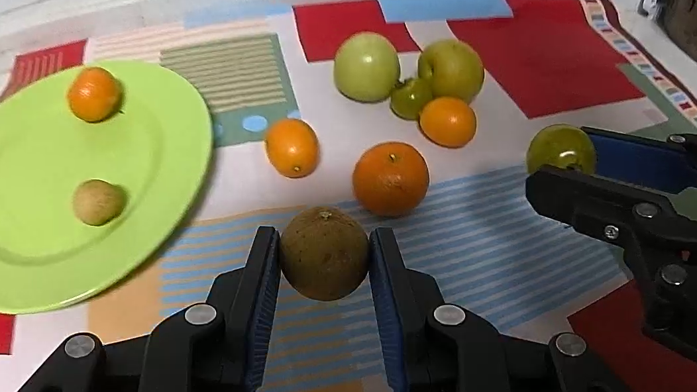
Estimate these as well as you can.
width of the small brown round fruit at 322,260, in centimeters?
2.5cm
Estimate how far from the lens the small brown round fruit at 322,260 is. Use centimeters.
10.6cm
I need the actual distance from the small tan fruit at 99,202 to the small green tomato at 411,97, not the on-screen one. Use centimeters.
20.6cm
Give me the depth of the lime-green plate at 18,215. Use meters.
0.204m
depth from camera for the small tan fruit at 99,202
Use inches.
7.6in
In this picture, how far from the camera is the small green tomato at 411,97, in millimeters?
270mm
